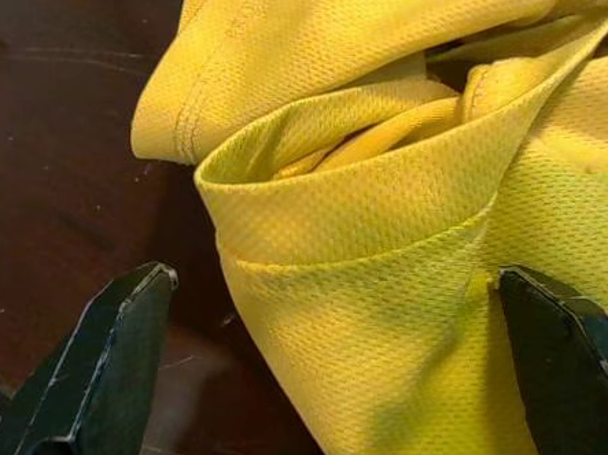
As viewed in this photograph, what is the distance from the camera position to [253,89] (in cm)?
12.1

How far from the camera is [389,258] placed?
94 mm

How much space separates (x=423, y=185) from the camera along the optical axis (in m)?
0.093

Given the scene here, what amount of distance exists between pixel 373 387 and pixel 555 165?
53 millimetres

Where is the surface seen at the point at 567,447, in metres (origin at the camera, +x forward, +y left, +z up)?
(0.084, -0.039, -0.033)

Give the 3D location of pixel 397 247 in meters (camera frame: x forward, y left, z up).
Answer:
(0.094, -0.015, -0.003)

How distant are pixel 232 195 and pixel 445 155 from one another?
0.036 m

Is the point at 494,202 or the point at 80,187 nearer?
the point at 494,202

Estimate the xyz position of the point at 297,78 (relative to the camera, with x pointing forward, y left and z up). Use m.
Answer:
(0.116, 0.002, 0.031)

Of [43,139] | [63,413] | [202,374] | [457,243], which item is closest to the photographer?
[63,413]

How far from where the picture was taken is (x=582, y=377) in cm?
8.2

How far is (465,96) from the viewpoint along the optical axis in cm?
11.0

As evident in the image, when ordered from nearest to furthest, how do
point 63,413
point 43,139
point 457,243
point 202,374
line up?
point 63,413
point 457,243
point 202,374
point 43,139

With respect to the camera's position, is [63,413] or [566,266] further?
[566,266]

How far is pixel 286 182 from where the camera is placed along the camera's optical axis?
0.297 ft

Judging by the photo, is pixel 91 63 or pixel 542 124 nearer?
pixel 542 124

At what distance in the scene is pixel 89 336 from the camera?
8.0cm

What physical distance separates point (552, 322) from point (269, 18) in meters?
0.087

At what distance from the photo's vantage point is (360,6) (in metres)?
0.114

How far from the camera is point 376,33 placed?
0.112 metres

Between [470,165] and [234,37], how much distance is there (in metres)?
0.067

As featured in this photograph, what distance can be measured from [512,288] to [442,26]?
0.172 feet
